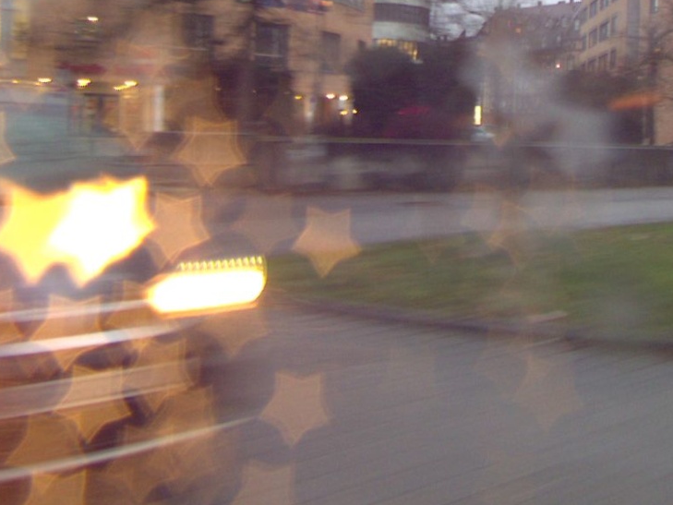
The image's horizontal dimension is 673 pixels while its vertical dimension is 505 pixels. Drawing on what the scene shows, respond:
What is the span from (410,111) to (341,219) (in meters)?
12.2

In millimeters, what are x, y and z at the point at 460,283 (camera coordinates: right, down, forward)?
(958, 226, 7099)

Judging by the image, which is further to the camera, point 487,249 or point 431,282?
point 487,249

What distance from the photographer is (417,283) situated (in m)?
7.19

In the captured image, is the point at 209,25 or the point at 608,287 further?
the point at 209,25

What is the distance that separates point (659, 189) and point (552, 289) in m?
12.5

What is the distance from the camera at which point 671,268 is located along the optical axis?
27.8 ft

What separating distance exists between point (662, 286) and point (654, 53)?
2569 centimetres

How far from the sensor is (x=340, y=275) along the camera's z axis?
743cm

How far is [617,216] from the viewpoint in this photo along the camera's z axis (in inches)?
508

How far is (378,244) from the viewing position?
29.3 feet

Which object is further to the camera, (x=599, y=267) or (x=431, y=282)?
(x=599, y=267)

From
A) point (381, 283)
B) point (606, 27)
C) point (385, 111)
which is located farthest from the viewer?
point (606, 27)

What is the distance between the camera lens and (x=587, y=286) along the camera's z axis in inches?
285

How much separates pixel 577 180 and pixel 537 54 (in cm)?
614

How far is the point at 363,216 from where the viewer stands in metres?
11.7

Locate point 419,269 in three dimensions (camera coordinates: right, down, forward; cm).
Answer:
(71, 13, 774)

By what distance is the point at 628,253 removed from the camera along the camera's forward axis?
8.99m

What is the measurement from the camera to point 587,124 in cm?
3166

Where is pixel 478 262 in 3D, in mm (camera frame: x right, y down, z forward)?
(1237, 78, 7947)

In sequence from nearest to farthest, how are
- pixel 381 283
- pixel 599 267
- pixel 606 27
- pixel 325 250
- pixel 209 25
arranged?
1. pixel 381 283
2. pixel 599 267
3. pixel 325 250
4. pixel 209 25
5. pixel 606 27

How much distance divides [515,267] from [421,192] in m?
7.93

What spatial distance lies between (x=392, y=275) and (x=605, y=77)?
86.9 feet
